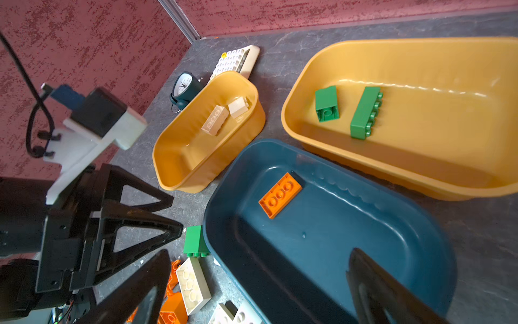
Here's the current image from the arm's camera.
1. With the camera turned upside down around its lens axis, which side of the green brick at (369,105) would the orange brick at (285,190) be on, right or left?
right
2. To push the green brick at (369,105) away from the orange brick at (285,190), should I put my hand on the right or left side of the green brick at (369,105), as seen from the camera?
left
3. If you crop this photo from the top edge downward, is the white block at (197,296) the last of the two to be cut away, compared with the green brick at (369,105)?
yes
